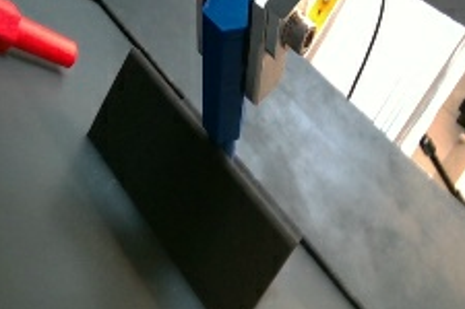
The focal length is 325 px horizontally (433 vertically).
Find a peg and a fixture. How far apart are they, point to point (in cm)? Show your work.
Peg: pixel (223, 56), depth: about 12.6 cm
Fixture: pixel (176, 200), depth: about 16.6 cm
Difference across the image: about 5.5 cm
Depth difference = 16.6 - 12.6 = 4.0 cm
Distance = sqrt(difference across the image^2 + depth difference^2) = sqrt(5.5^2 + 4.0^2) = 6.8 cm
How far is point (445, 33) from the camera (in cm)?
49.9
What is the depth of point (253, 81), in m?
0.126
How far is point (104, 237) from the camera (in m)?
0.140
